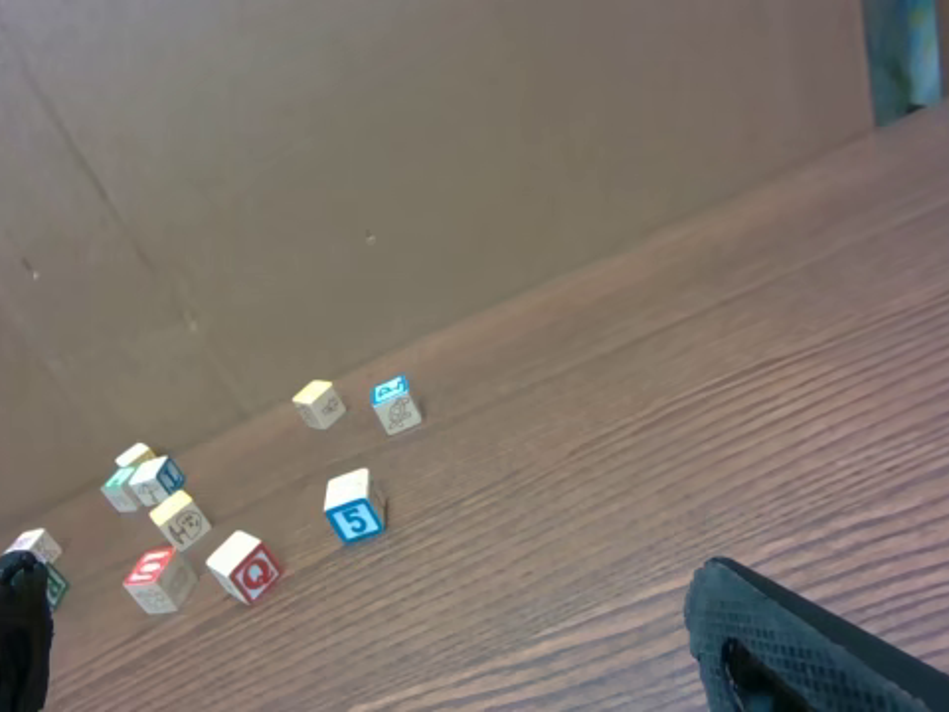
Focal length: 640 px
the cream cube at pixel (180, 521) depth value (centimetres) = 49
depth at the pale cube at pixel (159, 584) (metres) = 0.42
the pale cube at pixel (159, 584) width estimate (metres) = 0.04
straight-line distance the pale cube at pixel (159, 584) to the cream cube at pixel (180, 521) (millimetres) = 71
